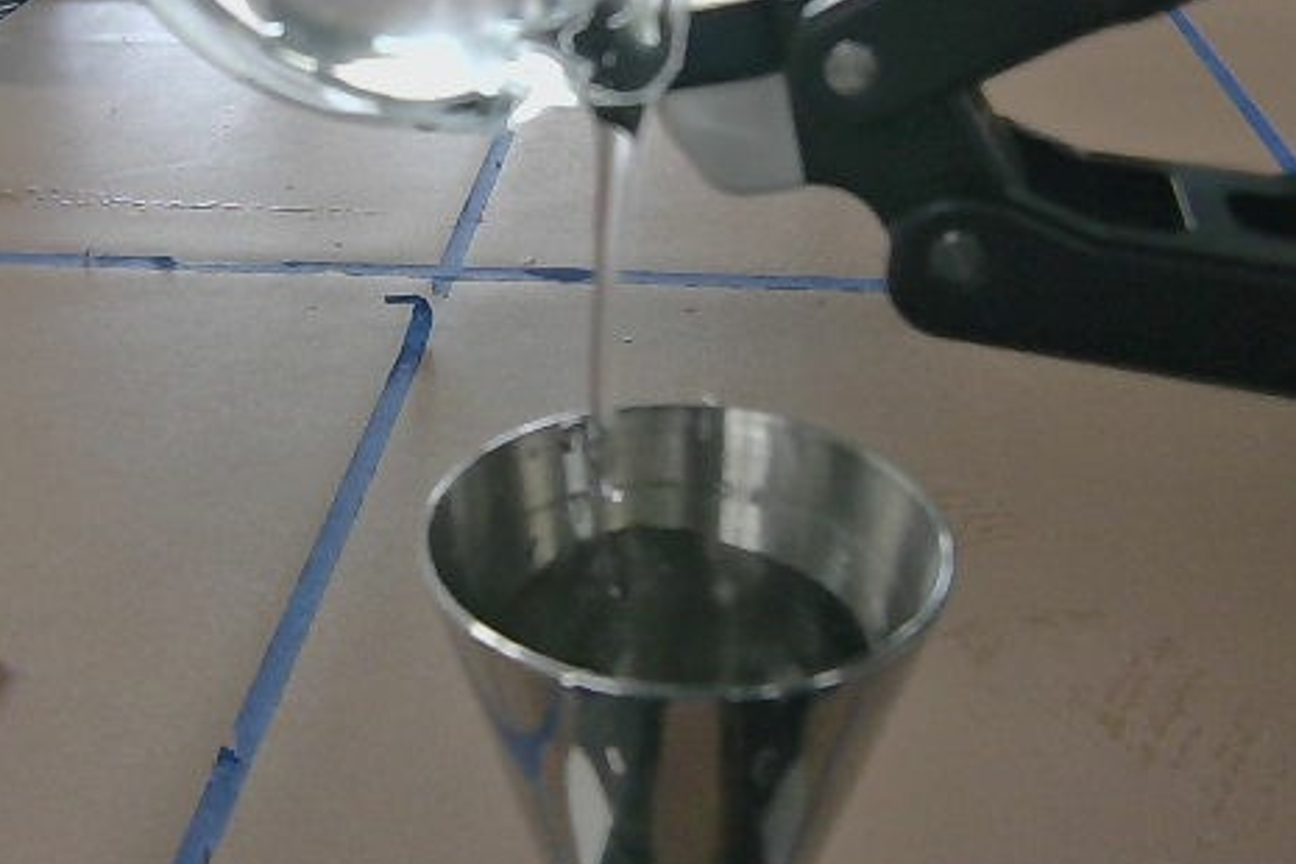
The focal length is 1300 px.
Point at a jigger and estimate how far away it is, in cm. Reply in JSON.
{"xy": [684, 745], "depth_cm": 15.4}
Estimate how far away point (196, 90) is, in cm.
79.3
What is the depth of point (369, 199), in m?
0.656
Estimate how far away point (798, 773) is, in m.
0.161
